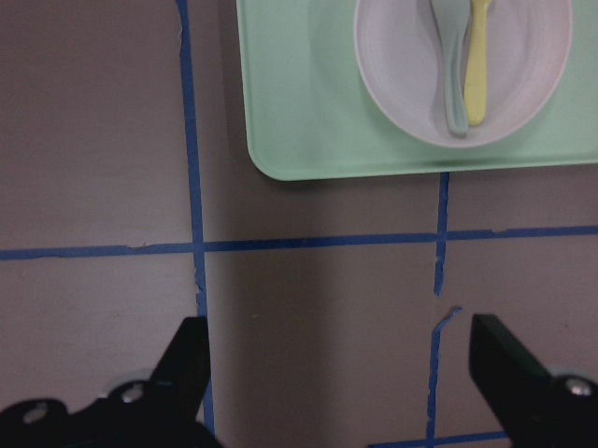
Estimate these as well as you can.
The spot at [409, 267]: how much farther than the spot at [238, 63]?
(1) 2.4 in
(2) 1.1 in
1
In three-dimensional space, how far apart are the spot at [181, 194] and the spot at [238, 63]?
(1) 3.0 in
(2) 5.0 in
2
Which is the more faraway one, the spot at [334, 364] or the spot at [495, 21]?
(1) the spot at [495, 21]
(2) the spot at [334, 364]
2
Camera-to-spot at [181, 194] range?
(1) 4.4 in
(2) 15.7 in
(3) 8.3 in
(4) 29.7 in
2
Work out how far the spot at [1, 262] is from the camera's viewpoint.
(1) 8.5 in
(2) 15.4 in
2
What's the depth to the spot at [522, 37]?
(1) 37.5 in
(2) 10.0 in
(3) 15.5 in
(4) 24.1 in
3
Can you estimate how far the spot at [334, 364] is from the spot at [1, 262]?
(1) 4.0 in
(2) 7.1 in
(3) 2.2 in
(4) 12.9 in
4
